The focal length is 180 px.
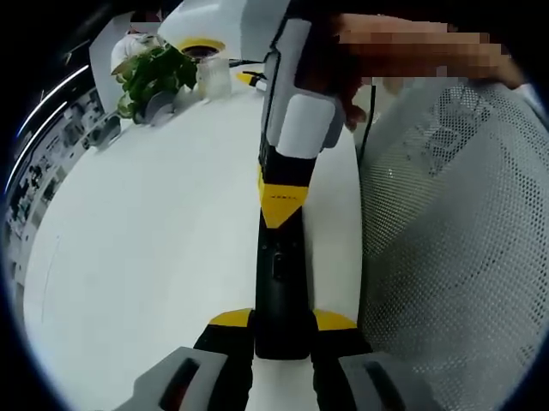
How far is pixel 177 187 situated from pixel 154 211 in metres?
0.04

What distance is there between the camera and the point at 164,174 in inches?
8.60

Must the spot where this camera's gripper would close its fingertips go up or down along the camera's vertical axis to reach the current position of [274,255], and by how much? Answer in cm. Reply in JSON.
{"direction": "up", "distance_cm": 2.3}

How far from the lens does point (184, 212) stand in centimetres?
17.7

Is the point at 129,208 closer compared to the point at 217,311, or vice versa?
the point at 217,311

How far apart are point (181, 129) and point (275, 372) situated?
0.42m

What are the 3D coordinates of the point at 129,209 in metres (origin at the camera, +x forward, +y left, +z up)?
(0.184, 0.214, 0.013)

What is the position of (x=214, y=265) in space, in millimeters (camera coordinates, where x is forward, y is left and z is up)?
(144, 59, -40)

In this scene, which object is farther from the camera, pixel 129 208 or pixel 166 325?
pixel 129 208

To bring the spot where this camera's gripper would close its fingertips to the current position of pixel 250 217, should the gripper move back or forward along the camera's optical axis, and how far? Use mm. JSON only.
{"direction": "forward", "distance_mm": 47}

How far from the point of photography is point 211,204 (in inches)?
7.18

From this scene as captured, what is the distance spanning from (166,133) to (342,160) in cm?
36.3

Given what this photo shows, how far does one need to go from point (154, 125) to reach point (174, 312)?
1.592ft

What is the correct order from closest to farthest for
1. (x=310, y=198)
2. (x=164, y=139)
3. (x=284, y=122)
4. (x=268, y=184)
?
(x=284, y=122)
(x=268, y=184)
(x=310, y=198)
(x=164, y=139)

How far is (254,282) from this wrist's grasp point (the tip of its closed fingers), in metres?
0.02

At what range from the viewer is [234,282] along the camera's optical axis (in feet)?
0.45

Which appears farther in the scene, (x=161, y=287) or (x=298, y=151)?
(x=161, y=287)

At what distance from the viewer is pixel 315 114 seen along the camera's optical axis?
0.206 feet

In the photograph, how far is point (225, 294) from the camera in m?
0.13

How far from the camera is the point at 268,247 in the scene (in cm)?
13.9

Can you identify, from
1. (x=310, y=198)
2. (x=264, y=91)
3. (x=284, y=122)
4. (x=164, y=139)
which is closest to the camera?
(x=284, y=122)

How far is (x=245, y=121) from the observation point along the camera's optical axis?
0.29 m

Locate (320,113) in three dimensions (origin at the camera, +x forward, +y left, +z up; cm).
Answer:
(6.2, -1.5, 4.2)

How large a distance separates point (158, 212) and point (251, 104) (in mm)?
317

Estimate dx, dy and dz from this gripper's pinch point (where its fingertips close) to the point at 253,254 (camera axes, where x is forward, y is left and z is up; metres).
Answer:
(0.026, 0.023, 0.020)

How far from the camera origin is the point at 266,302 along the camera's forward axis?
11.6cm
